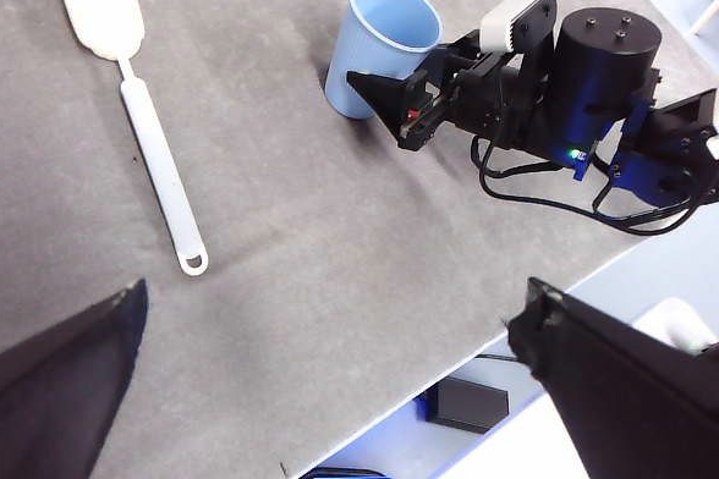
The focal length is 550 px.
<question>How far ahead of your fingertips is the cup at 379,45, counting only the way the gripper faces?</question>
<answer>0.328 m</answer>
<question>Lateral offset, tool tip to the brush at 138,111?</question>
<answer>Left 0.151 m</answer>
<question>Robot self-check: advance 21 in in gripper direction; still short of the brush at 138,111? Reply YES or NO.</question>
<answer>NO</answer>
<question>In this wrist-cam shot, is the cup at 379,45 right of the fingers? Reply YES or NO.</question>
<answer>YES</answer>
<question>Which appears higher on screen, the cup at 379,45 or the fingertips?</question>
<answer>The cup at 379,45</answer>
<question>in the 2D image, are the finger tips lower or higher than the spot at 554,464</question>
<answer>Higher</answer>
